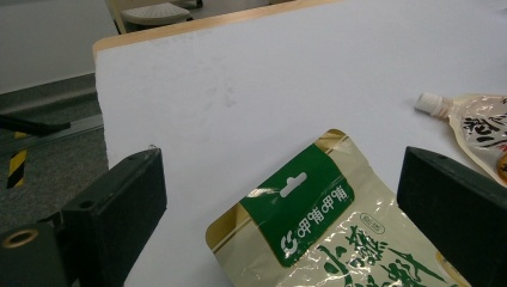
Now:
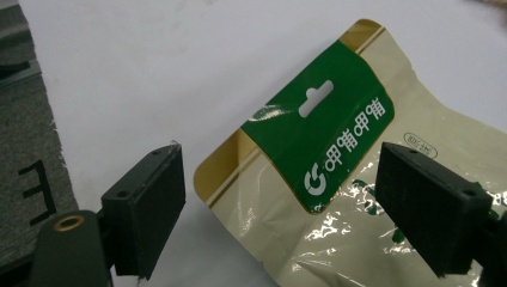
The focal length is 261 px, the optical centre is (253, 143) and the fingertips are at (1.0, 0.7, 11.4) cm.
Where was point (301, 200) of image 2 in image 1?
[277, 256]
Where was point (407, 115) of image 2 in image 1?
[363, 199]
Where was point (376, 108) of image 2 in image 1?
[339, 193]
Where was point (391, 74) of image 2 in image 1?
[352, 169]
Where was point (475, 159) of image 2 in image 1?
[411, 236]
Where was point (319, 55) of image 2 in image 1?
[299, 154]
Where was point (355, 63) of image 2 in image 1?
[324, 161]
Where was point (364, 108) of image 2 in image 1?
[330, 192]
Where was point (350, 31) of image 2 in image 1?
[323, 137]
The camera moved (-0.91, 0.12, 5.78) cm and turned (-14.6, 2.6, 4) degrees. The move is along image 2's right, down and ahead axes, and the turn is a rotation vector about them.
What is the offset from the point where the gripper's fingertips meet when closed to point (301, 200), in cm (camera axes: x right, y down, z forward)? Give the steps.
In image 1: (277, 256)
Lens distortion: small
Corrected for the turn = (277, 256) rotated by (14.6, -2.6, -4) degrees = (269, 182)
Shift in x = 269 - 301 = -32 px
Pixels from centre = 269 - 253 = 16 px
Depth = (focal length * move right - pixels from centre * move ahead) / shift = (261 * (-0.91) - 16 * 5.78) / (-32) = (-237.51 - 92.48) / (-32) = -329.99 / (-32) = 10.3 cm
Right of the camera = (x - centre x) * depth / focal length = (301 - 253) * 10.3 / 261 = 1.9 cm
Down from the camera = (y - centre y) * depth / focal length = (200 - 143) * 10.3 / 261 = 2.2 cm
From the fingertips = (right, down, depth) - fingertips = (1.9, 2.2, 10.3) - (1.0, 0.7, 11.4) = (0.9, 1.5, -1.1) cm
Would closing now pinch that exact spot? maybe
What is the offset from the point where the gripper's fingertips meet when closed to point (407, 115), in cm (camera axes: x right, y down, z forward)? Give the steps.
In image 1: (363, 199)
Lens distortion: small
Corrected for the turn = (363, 199) rotated by (14.6, -2.6, -4) degrees = (349, 124)
Shift in x = 349 - 407 = -58 px
Pixels from centre = 349 - 253 = 96 px
Depth = (focal length * move right - pixels from centre * move ahead) / shift = (261 * (-0.91) - 96 * 5.78) / (-58) = (-237.51 - 554.88) / (-58) = -792.39 / (-58) = 13.7 cm
Right of the camera = (x - centre x) * depth / focal length = (407 - 253) * 13.7 / 261 = 8.1 cm
Down from the camera = (y - centre y) * depth / focal length = (115 - 143) * 13.7 / 261 = -1.5 cm
From the fingertips = (right, down, depth) - fingertips = (8.1, -1.5, 13.7) - (1.0, 0.7, 11.4) = (7.1, -2.2, 2.3) cm
Would closing now pinch that exact spot? no
